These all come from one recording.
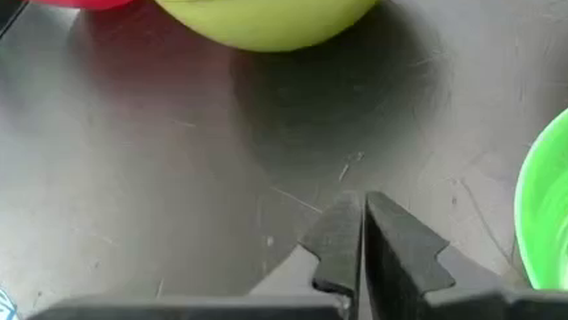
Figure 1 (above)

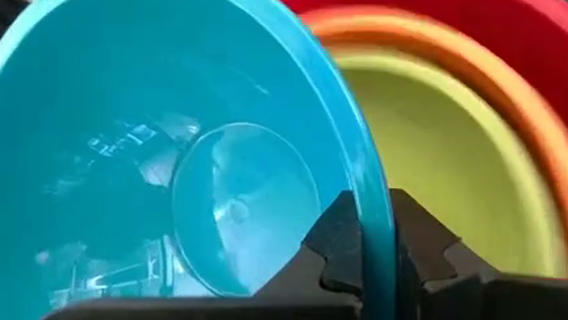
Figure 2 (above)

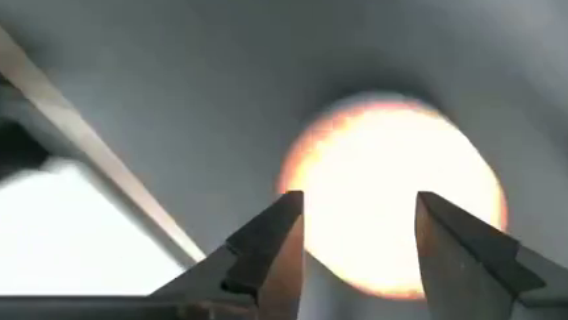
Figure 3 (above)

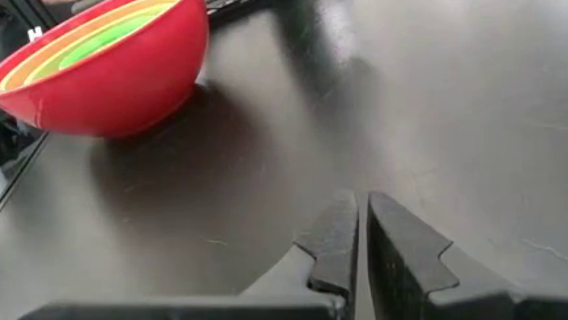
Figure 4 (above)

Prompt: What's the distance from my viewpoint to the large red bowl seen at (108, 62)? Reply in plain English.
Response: The large red bowl seen at (108, 62) sits about 0.380 meters away.

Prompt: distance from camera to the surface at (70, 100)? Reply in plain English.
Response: 0.392 meters, roughly.

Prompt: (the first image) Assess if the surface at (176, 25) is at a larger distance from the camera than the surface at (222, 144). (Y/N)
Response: Y

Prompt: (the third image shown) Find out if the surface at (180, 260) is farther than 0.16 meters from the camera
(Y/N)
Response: Y

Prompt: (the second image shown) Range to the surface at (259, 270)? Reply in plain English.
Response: I'd estimate 0.149 meters.

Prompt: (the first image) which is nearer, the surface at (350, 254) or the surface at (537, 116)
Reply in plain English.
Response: I'd say the surface at (350, 254).

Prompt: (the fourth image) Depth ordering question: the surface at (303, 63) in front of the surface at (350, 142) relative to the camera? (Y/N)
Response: N

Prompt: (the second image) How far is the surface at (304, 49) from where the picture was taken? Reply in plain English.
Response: Maybe 0.086 meters.

